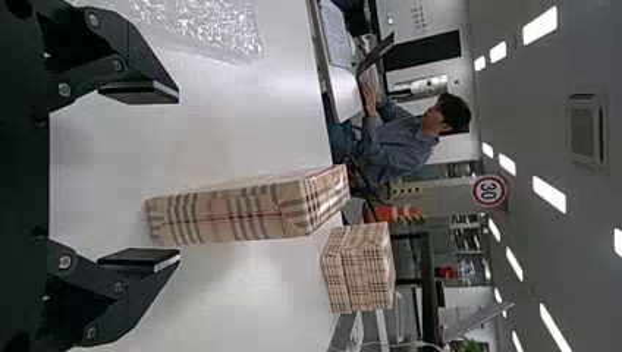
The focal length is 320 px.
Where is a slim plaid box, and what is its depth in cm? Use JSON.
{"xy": [242, 211], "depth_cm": 17.1}
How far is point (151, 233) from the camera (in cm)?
19.6
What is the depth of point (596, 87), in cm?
305.8
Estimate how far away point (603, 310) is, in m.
3.463
